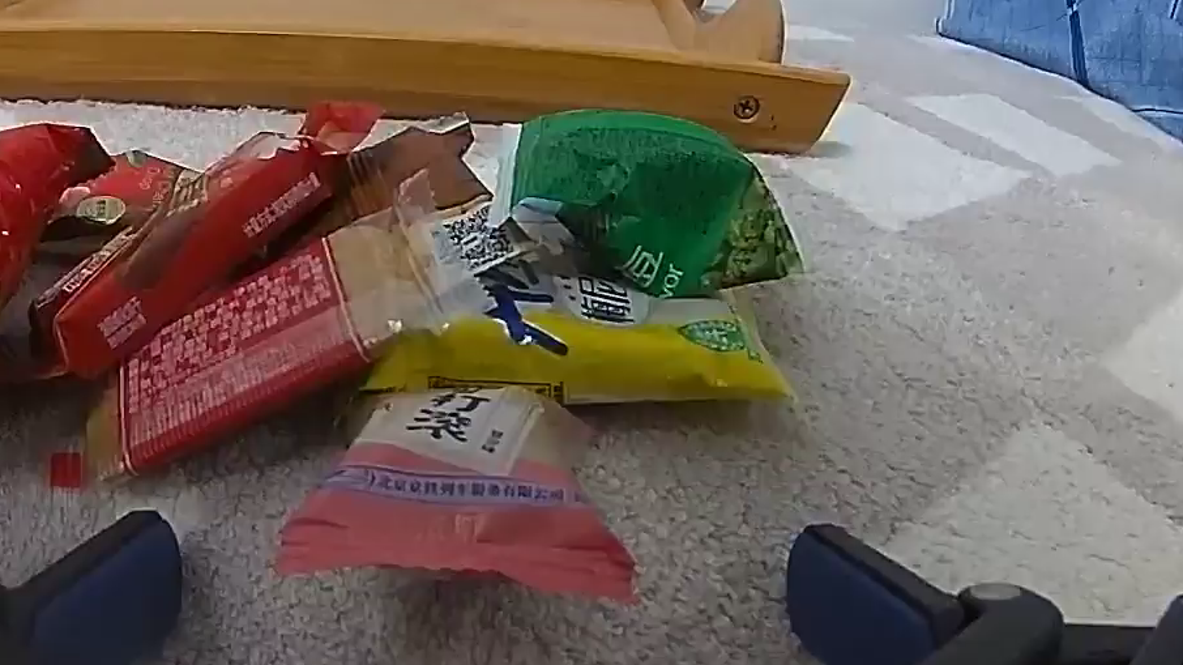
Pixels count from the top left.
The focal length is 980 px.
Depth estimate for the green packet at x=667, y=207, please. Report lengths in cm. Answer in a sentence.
Relative to the camera, the green packet at x=667, y=207 sits at a depth of 18.3 centimeters.

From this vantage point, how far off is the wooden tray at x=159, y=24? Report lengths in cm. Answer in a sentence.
Measured from the camera, the wooden tray at x=159, y=24 is 28.4 centimeters away.

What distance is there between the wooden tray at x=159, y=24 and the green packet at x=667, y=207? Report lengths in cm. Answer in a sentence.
As the crow flies, the wooden tray at x=159, y=24 to the green packet at x=667, y=207 is 18.3 centimeters.

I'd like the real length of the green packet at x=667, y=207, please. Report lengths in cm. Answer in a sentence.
The object referred to as the green packet at x=667, y=207 is roughly 6.3 centimeters long.

